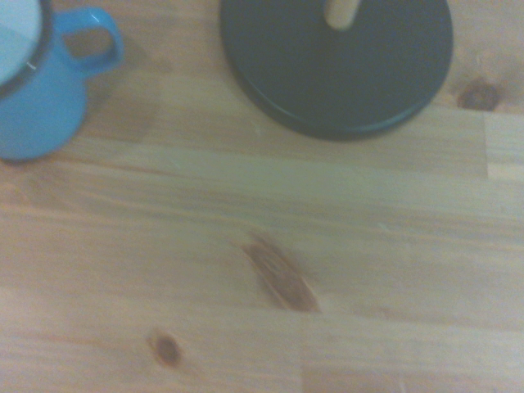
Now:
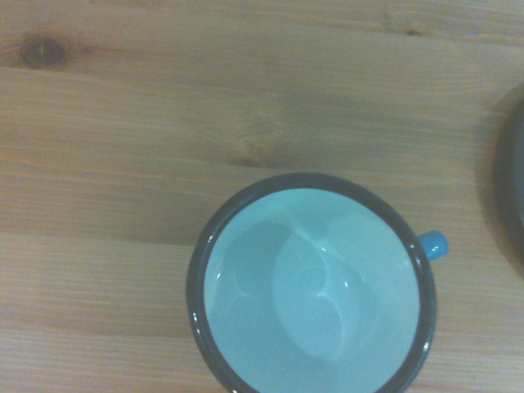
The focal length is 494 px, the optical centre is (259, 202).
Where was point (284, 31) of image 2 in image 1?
out of view
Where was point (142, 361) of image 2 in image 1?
out of view
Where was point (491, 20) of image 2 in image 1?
out of view
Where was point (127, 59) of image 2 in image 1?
out of view
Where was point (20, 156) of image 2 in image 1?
out of view
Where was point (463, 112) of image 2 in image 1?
out of view
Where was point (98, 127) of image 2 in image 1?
out of view
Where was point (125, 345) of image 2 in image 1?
out of view
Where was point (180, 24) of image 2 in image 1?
out of view
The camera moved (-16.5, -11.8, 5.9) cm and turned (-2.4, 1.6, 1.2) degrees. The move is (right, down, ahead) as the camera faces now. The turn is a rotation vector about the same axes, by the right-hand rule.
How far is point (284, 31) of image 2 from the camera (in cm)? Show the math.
Match in image 1: out of view, so can't triangulate
Depth by eye ≈ 29.7 cm
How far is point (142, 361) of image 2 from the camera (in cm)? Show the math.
Match in image 1: out of view, so can't triangulate
Depth by eye ≈ 24.1 cm
